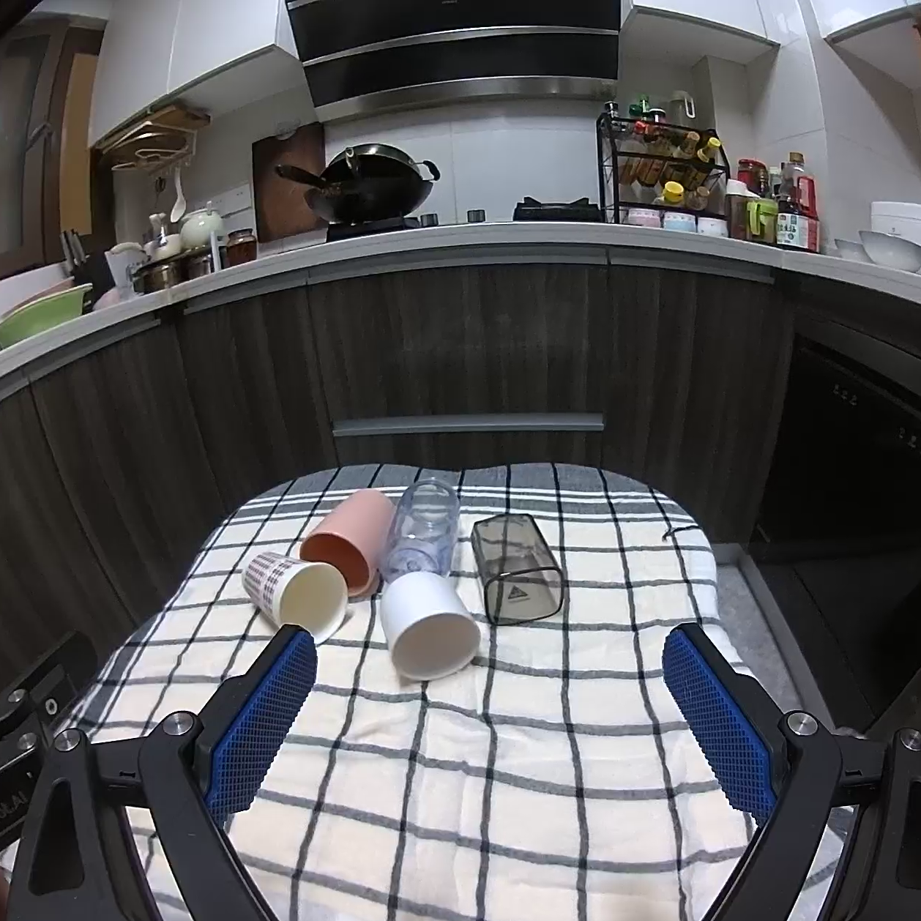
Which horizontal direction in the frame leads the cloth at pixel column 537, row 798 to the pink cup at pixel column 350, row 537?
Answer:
Left.
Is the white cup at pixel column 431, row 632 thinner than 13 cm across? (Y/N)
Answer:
Y.
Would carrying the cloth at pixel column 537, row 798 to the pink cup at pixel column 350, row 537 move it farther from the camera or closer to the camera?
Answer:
Farther.
